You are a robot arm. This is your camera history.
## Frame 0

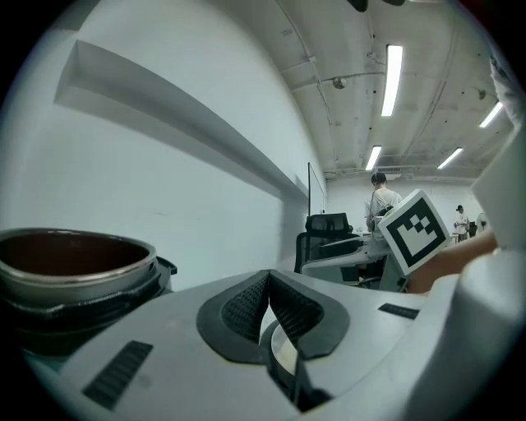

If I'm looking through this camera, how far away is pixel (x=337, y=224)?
84.6 centimetres
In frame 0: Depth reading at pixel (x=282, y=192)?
131.4 centimetres
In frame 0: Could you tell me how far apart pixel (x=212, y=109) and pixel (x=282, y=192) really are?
101.8 centimetres
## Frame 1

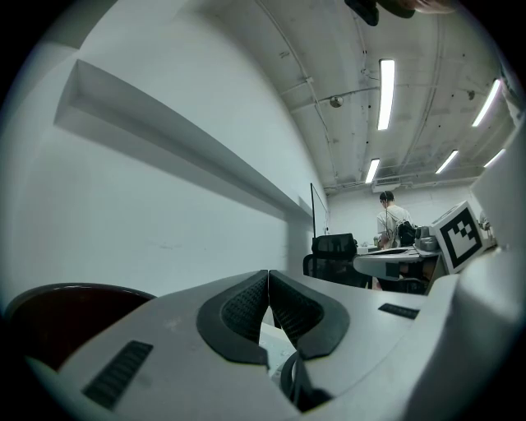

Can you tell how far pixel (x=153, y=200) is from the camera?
35.9 centimetres
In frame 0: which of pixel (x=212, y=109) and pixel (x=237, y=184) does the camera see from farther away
pixel (x=237, y=184)
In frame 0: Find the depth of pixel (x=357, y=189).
387.3 centimetres
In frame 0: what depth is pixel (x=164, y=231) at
40.4 centimetres
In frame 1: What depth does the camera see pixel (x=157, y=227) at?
36.2 centimetres
